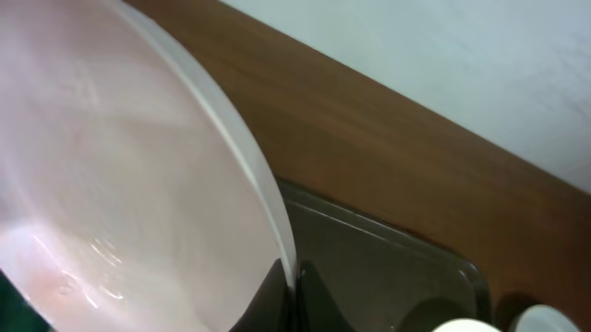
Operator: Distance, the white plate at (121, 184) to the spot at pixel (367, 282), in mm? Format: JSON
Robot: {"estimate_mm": 303}
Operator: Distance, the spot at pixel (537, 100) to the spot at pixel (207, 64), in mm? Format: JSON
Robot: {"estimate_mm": 538}
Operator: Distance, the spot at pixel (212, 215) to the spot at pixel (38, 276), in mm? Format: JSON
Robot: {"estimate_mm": 96}
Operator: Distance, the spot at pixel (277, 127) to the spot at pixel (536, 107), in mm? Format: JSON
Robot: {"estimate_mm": 458}
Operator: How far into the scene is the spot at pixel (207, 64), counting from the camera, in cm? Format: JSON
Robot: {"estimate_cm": 39.7}
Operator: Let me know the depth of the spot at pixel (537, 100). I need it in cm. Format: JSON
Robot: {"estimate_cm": 50.0}
